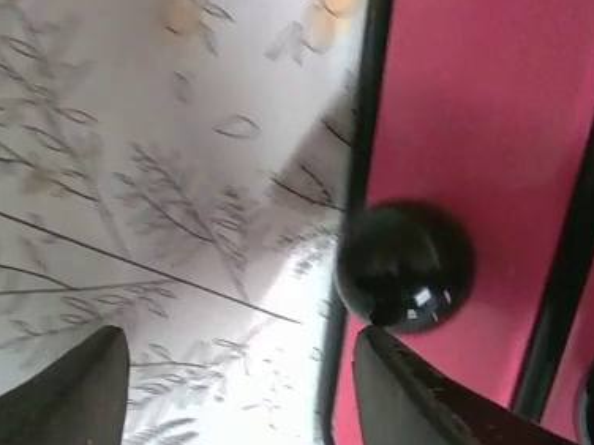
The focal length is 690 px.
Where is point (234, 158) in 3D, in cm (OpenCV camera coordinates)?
(-1.4, -1.4, 15.4)

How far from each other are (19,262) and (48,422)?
49 mm

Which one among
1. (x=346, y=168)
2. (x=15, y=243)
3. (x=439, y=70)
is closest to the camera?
(x=15, y=243)

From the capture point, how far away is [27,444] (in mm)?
80

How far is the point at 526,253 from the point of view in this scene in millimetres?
141

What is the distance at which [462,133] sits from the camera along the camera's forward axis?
148 millimetres

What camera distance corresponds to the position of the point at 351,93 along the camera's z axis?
172 millimetres

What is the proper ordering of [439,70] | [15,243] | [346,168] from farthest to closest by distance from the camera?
[346,168] → [439,70] → [15,243]

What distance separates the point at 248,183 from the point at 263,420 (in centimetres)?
7.8

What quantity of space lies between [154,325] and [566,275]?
0.089 meters

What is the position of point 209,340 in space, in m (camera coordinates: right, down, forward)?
(-0.022, 0.030, 0.171)

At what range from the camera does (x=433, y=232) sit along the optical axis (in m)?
0.150

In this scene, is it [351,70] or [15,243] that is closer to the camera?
[15,243]

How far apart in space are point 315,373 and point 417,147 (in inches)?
3.28

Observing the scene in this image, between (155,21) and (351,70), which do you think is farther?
(351,70)

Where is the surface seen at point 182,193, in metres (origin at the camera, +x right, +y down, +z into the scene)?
(-0.025, -0.006, 0.148)

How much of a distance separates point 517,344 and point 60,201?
0.321ft

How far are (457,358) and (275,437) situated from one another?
0.238 feet

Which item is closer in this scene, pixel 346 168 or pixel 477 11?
pixel 477 11

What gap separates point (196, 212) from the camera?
15.2 centimetres

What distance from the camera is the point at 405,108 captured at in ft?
0.521

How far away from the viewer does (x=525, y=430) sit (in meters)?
0.089

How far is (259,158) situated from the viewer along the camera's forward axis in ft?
0.523
